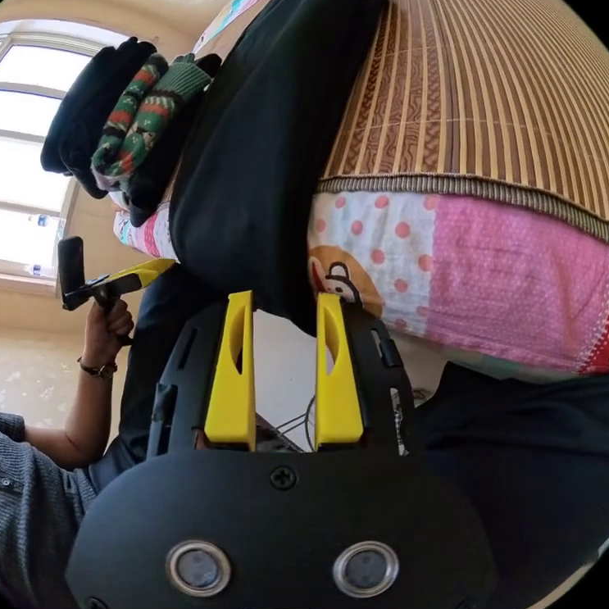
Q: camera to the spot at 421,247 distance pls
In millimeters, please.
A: 117
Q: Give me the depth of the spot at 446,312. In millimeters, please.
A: 122
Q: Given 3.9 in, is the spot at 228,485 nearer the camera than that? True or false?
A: True.
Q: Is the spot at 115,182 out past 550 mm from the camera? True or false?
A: False.
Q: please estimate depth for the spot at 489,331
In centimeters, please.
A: 10.8
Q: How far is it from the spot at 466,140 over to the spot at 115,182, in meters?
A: 0.525
